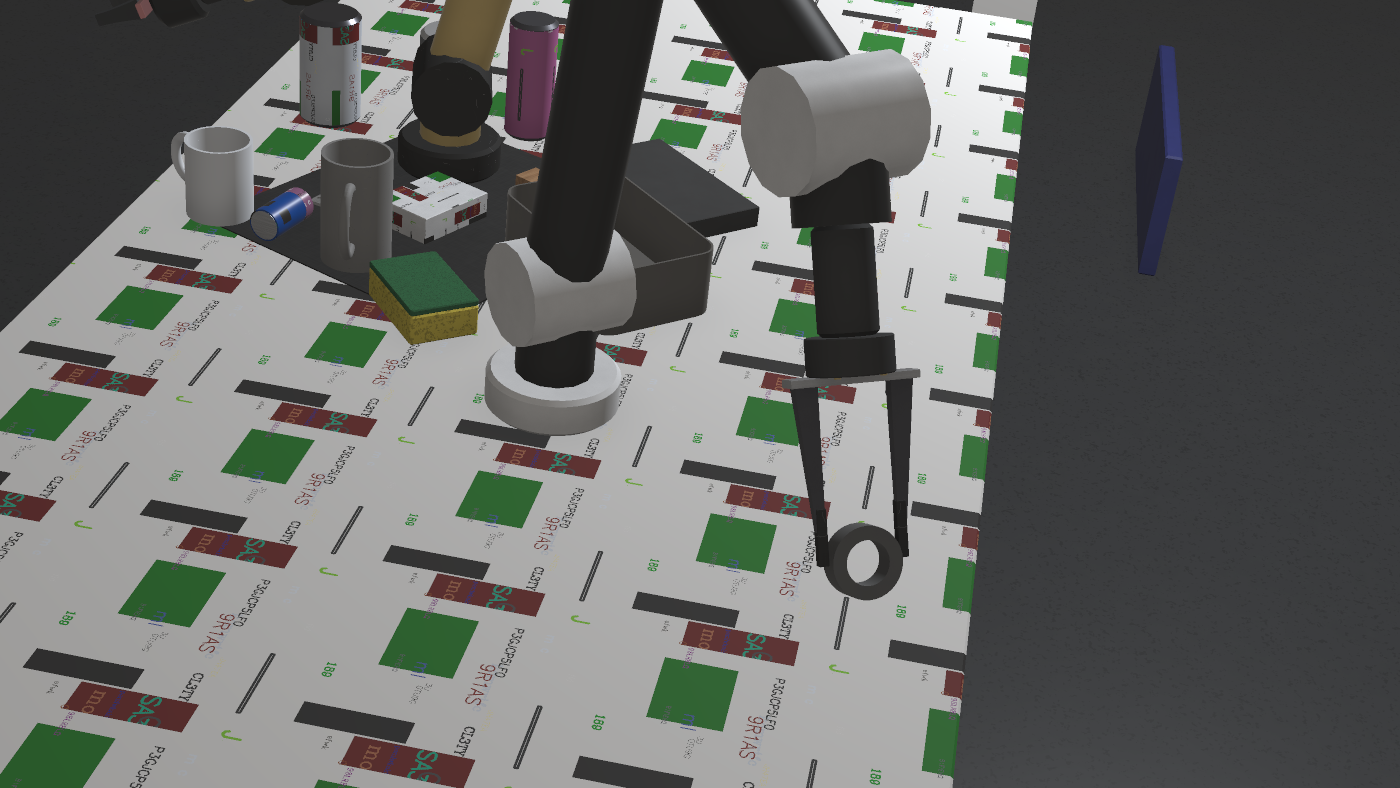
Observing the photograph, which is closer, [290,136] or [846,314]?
[846,314]

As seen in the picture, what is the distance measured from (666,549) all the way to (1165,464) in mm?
1933

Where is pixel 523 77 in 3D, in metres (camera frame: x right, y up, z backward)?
(-0.191, 0.342, -2.176)

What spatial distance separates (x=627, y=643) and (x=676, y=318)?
49.4cm

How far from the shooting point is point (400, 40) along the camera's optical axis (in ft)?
7.986

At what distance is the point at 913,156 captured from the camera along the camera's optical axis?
1.371 metres

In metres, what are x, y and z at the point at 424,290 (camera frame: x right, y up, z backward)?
(-0.250, 0.094, -1.822)

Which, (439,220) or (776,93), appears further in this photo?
(439,220)

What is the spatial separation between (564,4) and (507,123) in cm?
43.5

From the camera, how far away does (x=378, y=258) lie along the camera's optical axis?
6.287 ft

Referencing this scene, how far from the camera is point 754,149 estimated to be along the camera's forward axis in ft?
4.515

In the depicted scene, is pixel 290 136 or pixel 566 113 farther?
pixel 290 136

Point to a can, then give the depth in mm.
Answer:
(330,64), 2153 mm

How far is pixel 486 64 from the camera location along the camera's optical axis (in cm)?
206.8

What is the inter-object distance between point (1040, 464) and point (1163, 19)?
7.699ft

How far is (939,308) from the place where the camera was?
6.475 feet

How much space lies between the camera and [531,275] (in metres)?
1.629

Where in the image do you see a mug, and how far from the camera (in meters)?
(356, 203), 1.875 meters

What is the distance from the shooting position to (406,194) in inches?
78.96
